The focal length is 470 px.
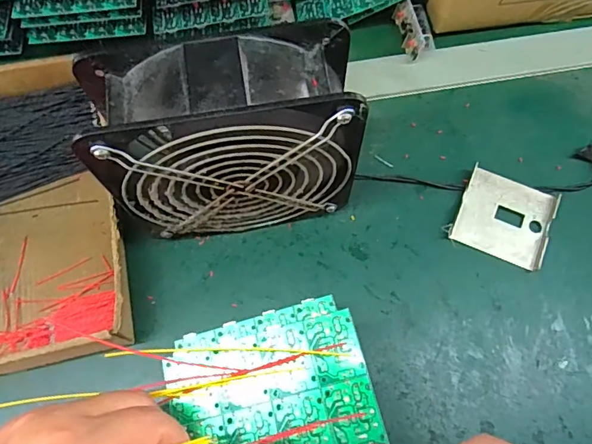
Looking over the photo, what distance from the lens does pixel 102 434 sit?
0.188m

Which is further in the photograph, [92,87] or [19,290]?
[19,290]

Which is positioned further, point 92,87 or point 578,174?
point 578,174

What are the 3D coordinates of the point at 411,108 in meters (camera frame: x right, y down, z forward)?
(0.099, -0.097, 0.405)

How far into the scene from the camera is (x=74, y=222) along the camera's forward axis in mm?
368

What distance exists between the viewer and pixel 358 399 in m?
0.242

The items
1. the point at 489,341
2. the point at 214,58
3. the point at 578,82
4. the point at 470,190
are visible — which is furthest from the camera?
the point at 578,82

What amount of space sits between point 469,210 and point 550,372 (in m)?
0.126

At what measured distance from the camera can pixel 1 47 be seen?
17.14 inches

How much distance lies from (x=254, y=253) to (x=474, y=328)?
0.555 ft

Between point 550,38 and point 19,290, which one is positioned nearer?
point 19,290

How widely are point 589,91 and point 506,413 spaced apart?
0.287 m

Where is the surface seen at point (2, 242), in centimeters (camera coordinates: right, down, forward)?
(-22.7, 1.6, 36.6)

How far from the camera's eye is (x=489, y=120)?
1.328ft

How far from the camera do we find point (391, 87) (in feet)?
1.347

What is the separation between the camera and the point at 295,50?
10.16 inches

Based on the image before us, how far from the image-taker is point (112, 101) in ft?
0.826

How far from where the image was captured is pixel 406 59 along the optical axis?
1.385 ft

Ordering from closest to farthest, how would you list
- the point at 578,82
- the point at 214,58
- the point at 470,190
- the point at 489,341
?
the point at 214,58 → the point at 489,341 → the point at 470,190 → the point at 578,82

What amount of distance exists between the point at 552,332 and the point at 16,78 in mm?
457

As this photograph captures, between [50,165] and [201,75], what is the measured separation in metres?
0.212

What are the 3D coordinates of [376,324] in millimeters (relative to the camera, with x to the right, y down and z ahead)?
(58, 74, 341)

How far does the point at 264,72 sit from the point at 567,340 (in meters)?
0.280
